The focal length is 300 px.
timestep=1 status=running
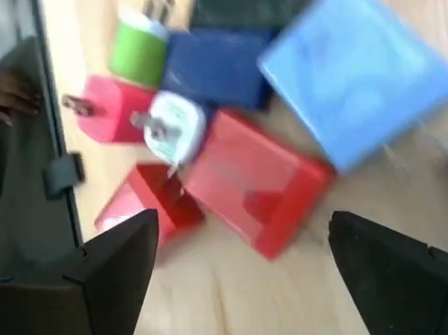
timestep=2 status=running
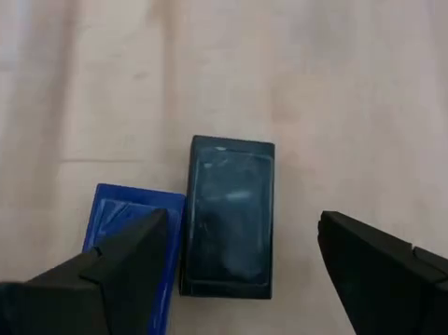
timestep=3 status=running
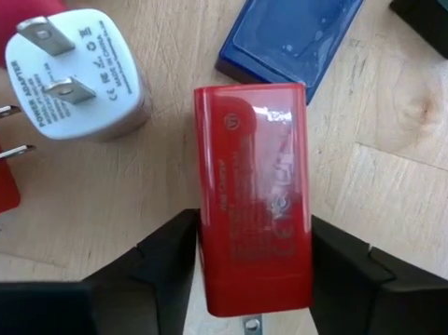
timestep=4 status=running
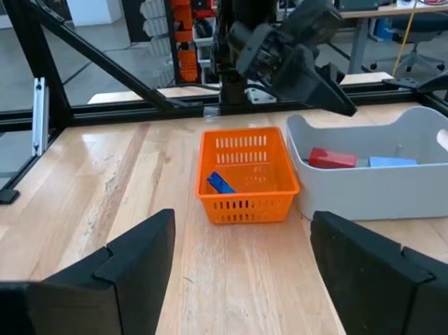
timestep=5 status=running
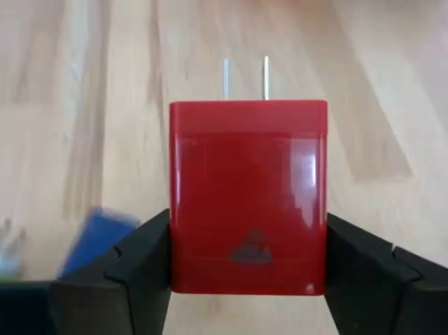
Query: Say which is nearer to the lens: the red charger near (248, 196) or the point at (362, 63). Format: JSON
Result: {"value": "red charger near (248, 196)"}
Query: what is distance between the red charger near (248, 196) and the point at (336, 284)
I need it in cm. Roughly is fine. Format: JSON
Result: {"value_cm": 3}
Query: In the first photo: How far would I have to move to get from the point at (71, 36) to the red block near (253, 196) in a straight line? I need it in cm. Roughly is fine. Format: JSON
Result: {"value_cm": 21}
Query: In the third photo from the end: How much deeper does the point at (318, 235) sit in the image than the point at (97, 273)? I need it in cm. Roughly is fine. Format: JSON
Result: {"value_cm": 2}
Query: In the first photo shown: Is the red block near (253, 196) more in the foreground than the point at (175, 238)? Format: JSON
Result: {"value": true}
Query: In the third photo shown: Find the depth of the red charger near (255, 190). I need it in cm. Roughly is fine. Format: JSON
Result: {"value_cm": 8}
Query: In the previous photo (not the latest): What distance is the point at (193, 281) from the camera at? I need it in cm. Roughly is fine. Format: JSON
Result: {"value_cm": 30}
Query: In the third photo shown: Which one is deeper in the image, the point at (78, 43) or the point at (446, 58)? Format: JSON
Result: {"value": "point at (446, 58)"}
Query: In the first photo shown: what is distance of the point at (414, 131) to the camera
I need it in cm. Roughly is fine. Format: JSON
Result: {"value_cm": 12}
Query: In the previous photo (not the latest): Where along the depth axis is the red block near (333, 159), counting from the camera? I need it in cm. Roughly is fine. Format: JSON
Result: {"value_cm": 39}
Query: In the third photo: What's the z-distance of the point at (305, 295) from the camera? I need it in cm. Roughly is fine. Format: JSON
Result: {"value_cm": 8}
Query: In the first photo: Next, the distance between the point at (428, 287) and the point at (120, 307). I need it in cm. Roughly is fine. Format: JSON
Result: {"value_cm": 7}
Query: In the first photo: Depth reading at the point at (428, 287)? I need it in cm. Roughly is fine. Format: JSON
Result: {"value_cm": 6}
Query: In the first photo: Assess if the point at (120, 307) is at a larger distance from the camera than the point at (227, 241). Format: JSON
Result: {"value": false}
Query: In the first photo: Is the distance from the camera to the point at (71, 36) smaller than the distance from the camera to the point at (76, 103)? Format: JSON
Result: {"value": false}
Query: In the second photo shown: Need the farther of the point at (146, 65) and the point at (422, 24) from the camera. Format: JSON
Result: {"value": "point at (422, 24)"}
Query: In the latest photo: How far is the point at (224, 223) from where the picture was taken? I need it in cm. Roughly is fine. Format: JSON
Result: {"value_cm": 8}
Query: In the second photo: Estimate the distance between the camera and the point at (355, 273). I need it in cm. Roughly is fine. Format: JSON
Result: {"value_cm": 8}
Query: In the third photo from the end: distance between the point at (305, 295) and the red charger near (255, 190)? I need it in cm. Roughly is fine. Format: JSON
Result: {"value_cm": 3}
